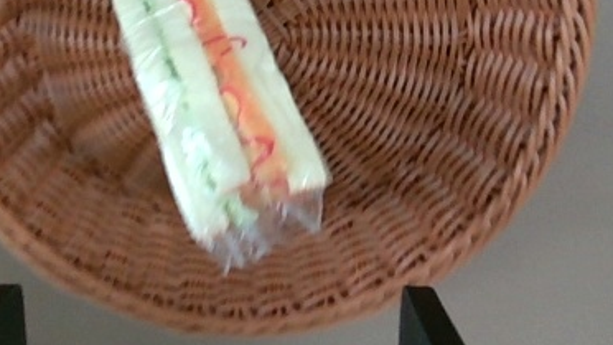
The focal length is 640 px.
If this photo were mirrored left to right, would the sandwich end up on the left half?
Answer: No
If the camera rolled a full turn around its lens axis, which side of the image would the sandwich be on, right or left?
Answer: Left
